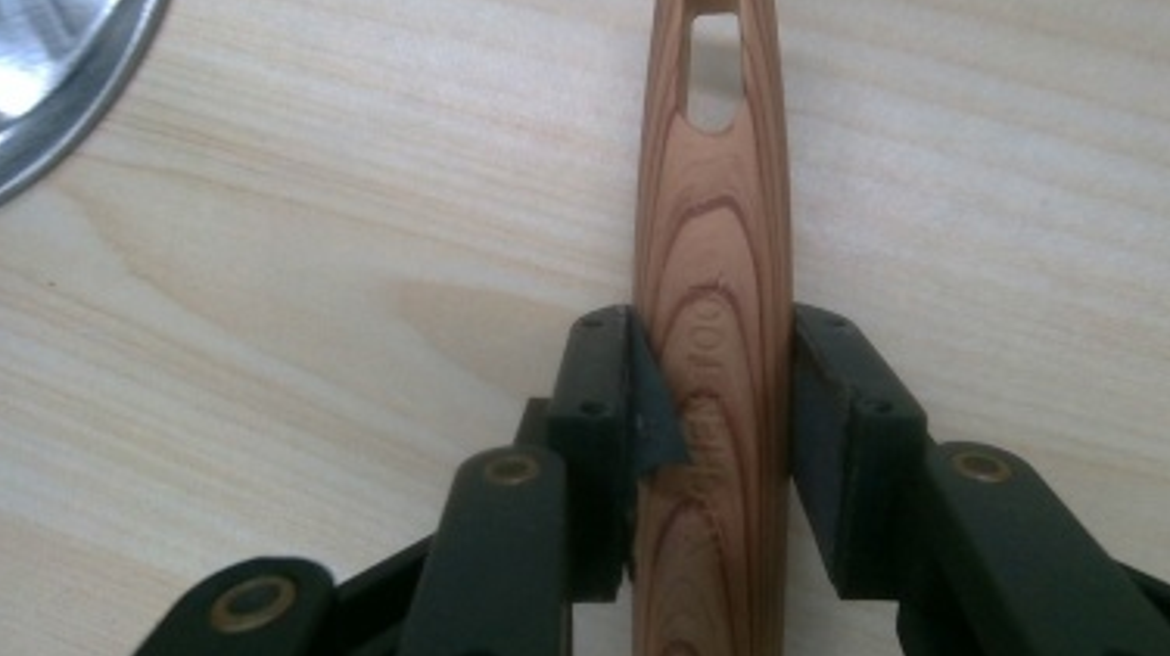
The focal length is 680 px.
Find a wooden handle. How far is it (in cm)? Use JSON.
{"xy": [711, 222], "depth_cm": 8.8}
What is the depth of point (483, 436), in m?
0.131
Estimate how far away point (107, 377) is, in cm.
14.1
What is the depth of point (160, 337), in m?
0.139
